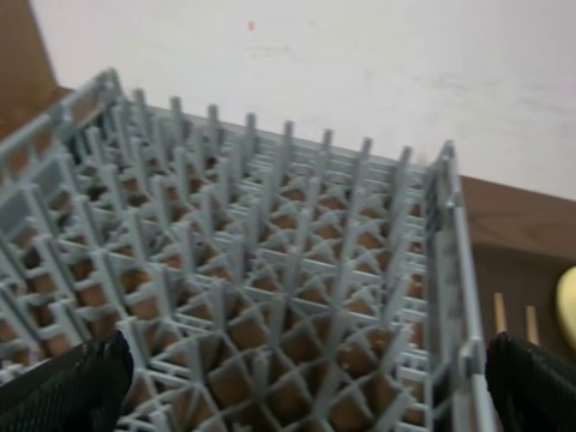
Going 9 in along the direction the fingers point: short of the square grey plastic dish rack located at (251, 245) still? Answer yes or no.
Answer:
Yes
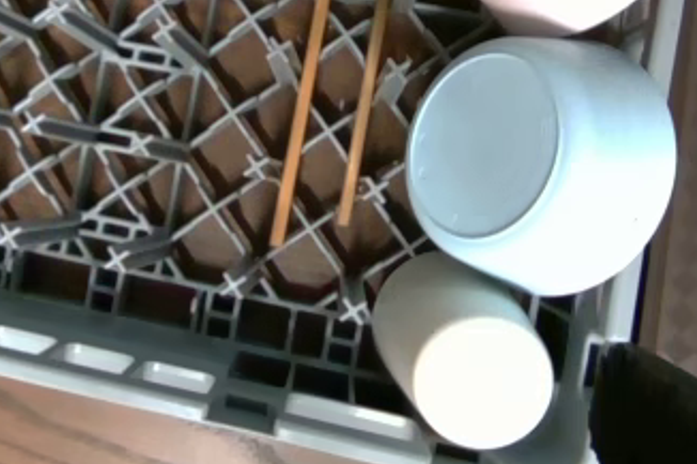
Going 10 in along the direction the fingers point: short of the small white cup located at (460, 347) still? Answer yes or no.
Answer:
No
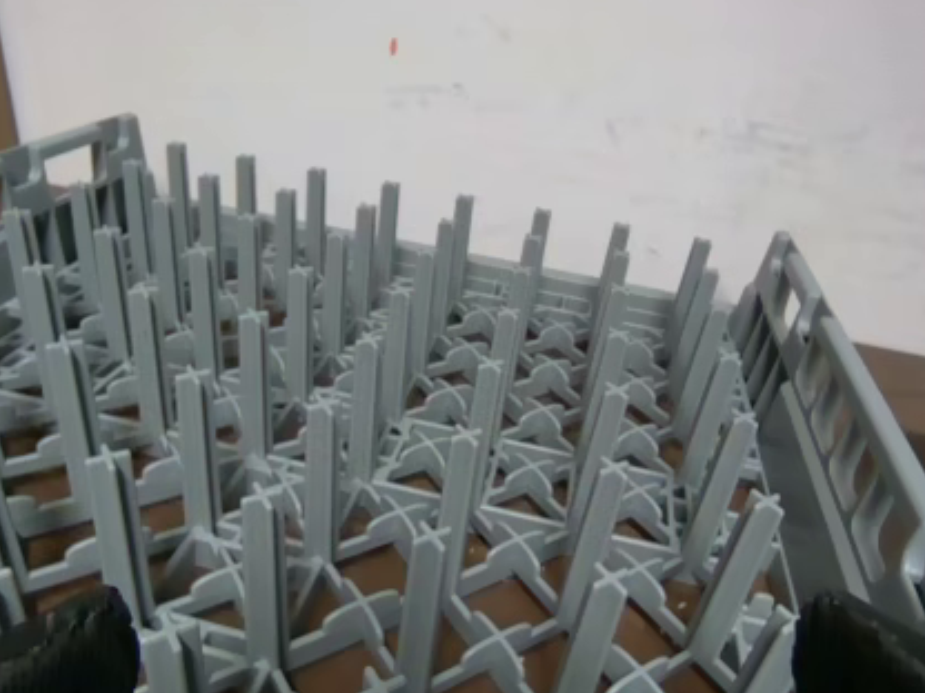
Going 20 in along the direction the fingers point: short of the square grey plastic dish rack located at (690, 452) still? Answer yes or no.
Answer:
No
